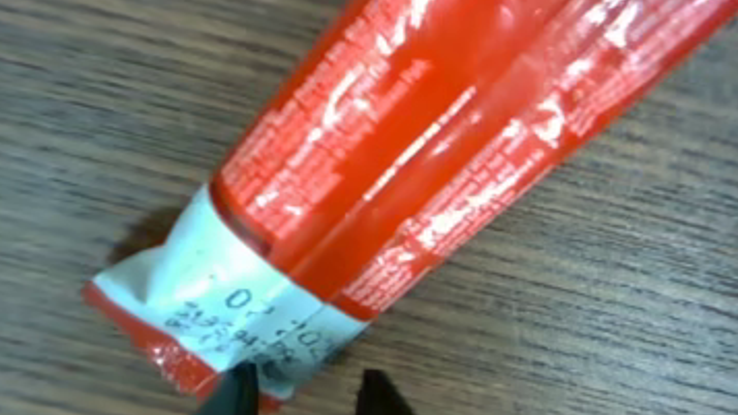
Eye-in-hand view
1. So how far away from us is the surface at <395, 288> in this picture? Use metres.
0.085 metres.
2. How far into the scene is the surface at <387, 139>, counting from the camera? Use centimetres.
7.2 centimetres.
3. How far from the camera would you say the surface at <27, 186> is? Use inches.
3.5 inches.
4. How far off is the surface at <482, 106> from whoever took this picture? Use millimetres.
70 millimetres.
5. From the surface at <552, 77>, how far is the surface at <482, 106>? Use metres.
0.007 metres.
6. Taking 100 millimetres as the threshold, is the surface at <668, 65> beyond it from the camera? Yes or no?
No.
